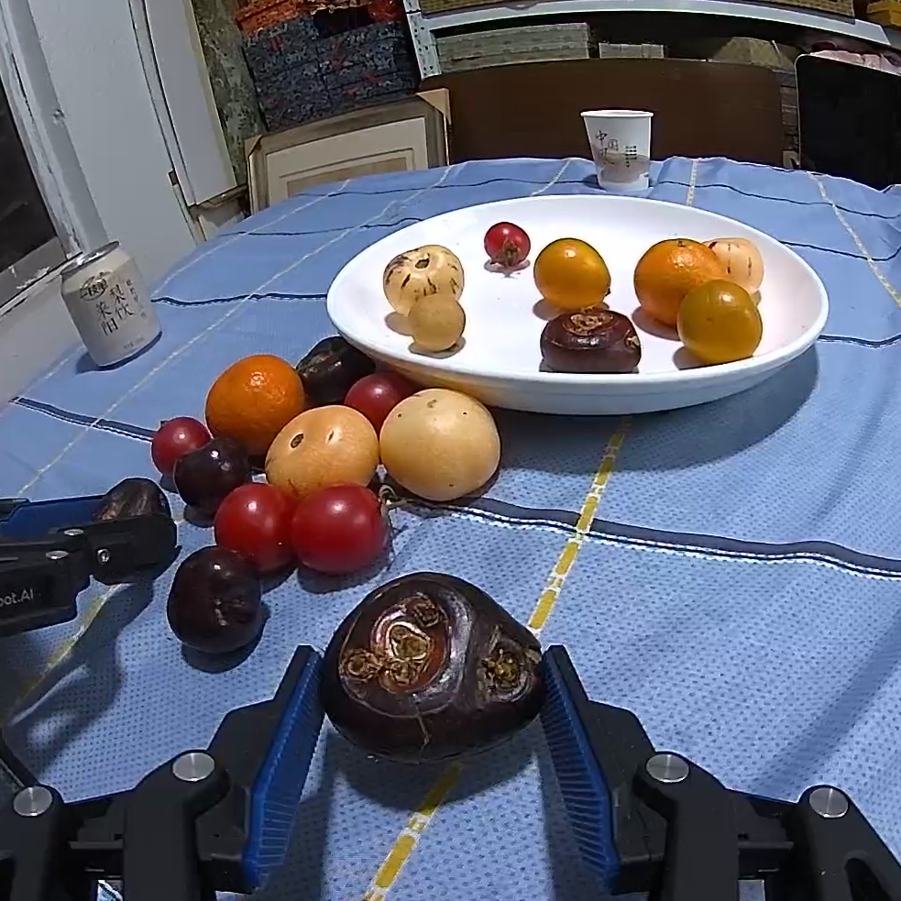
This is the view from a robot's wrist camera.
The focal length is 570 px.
[request] What 3D move in camera directions (left/right, up/down, forward/back) takes the paper cup @ (615, 130) to the position of the white plate @ (788, 291)? Report lengths in centimetres. Count right and up and forward as positive.
[reply] [+0.5, -25.7, -20.1]
[request] right or left: where does the paper cup @ (615, 130) have to go to get to the dark brown knobbly fruit @ (432, 672)?
[reply] left
[request] With the dark brown knobbly fruit @ (432, 672) as the destination, does the paper cup @ (615, 130) travel closer to the camera or farther from the camera?
[reply] closer
